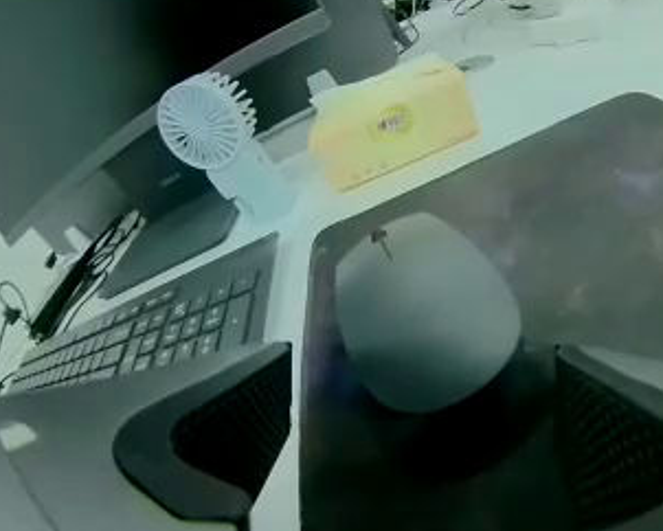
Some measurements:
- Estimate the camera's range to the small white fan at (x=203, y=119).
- Approx. 22.9cm.
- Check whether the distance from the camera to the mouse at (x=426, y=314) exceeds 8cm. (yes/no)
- Yes.
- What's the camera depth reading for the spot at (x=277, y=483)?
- Approx. 13.1cm.
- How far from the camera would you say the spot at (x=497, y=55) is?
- Approx. 30.1cm.
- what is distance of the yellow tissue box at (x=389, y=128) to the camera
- Approx. 21.5cm.
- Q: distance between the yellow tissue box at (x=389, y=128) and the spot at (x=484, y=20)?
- Approx. 44.9cm.
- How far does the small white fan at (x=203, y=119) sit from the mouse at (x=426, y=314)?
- Approx. 21.2cm.
